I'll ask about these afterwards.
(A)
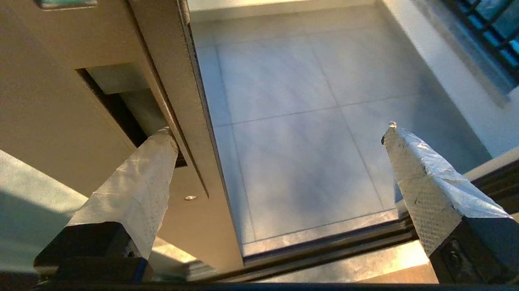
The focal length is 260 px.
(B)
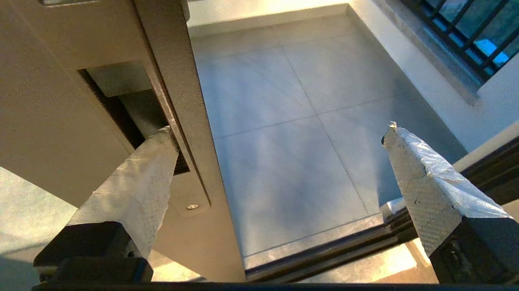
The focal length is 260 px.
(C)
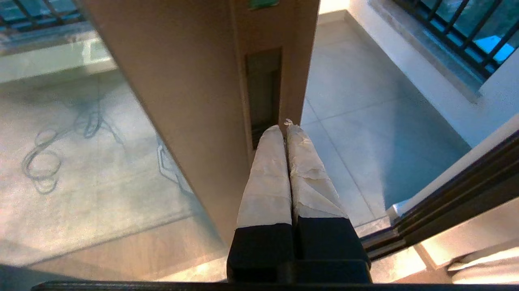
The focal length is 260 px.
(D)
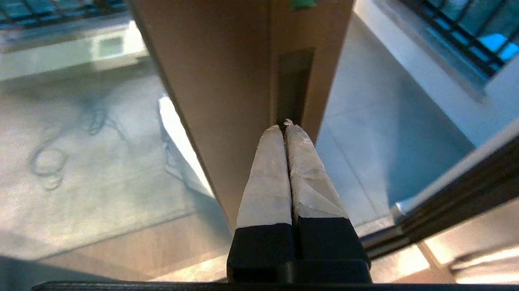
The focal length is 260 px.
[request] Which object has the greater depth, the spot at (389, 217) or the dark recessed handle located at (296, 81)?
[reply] The spot at (389, 217)
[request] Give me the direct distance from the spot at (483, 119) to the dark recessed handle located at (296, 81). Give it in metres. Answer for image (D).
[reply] 1.53 m
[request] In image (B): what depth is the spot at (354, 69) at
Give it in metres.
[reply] 1.66 m
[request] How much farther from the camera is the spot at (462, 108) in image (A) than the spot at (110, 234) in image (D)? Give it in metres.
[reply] 0.25 m
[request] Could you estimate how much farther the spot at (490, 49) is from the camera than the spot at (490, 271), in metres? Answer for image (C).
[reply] 0.35 m
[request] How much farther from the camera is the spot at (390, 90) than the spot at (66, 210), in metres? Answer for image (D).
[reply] 0.37 m
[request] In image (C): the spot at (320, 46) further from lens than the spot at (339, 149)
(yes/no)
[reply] Yes
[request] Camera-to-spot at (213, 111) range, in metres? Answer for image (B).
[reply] 1.45 m
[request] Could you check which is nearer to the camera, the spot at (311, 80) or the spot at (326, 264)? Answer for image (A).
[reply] The spot at (326, 264)
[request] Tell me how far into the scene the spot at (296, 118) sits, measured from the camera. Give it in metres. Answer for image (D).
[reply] 0.16 m
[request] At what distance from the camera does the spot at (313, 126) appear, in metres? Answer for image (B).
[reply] 1.44 m
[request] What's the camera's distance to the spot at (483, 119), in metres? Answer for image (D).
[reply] 1.24 m
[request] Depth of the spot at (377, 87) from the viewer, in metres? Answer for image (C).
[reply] 1.61 m
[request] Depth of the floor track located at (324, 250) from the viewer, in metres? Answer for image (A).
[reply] 1.10 m
